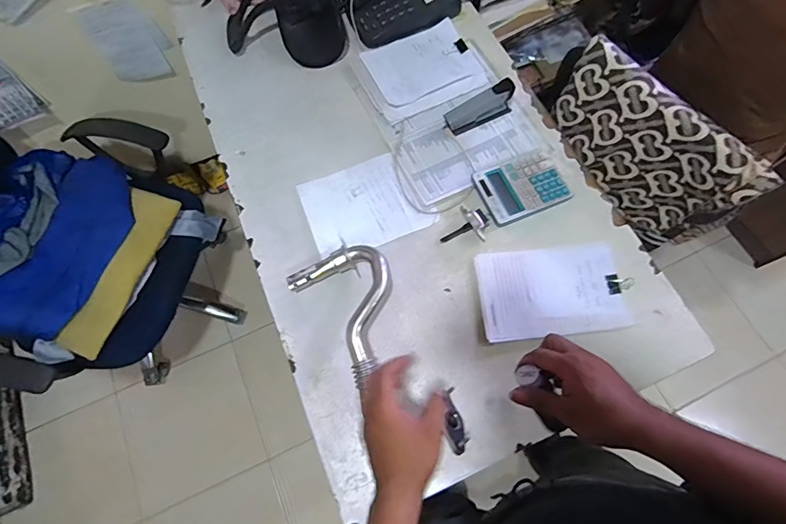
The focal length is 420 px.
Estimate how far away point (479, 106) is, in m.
0.746
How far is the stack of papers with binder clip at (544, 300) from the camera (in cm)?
67.0
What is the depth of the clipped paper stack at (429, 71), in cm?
82.7
